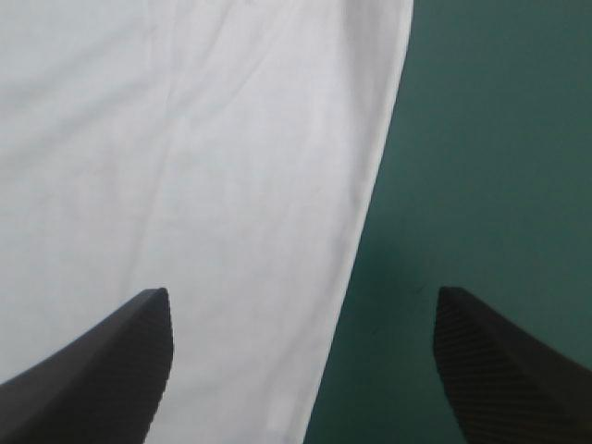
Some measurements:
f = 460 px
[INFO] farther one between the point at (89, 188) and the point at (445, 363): the point at (89, 188)
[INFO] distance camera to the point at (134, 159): 282 millimeters
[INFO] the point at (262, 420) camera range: 261 millimeters
